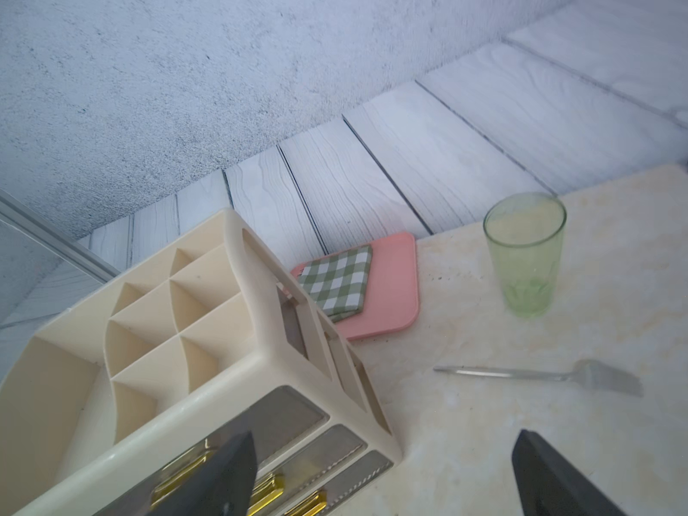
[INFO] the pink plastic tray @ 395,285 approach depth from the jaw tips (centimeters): 37
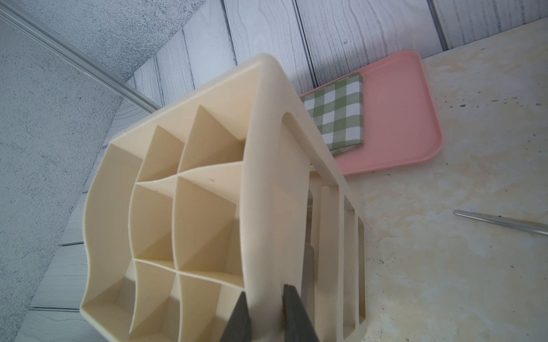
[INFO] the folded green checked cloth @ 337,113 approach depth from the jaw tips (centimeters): 33
